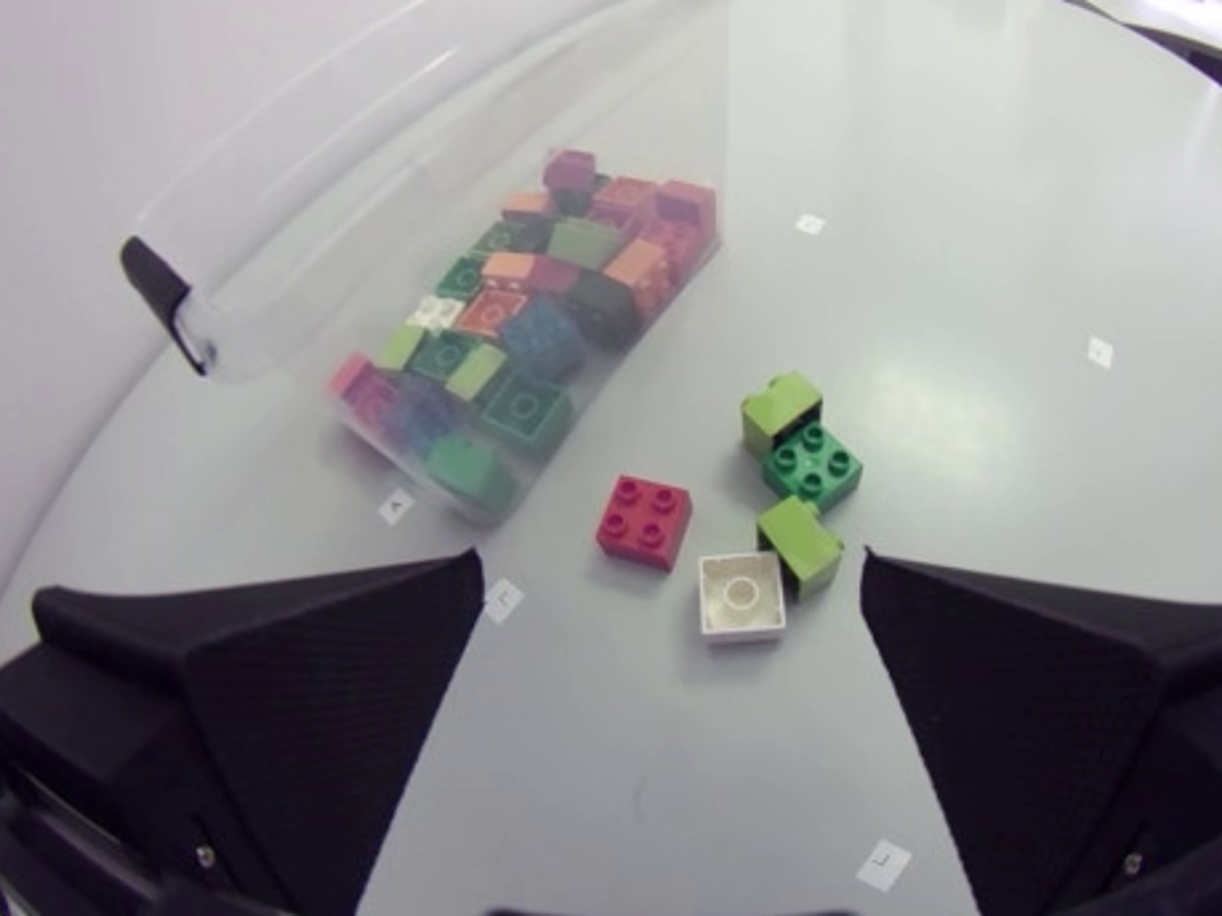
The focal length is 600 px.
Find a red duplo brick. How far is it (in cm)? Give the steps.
Pixel: (645, 523)
Opposite edges: (606, 510), (683, 532)
Apparent span = √((683 − 606)² + (532 − 510)²) = 80 px
True span ≈ 3.3 cm
Depth = focal length × true span ÷ apparent span = 600 × 3.3 ÷ 80 = 24.8 cm
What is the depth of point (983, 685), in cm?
6.4
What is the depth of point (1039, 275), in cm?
31.4
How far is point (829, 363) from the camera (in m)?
0.301
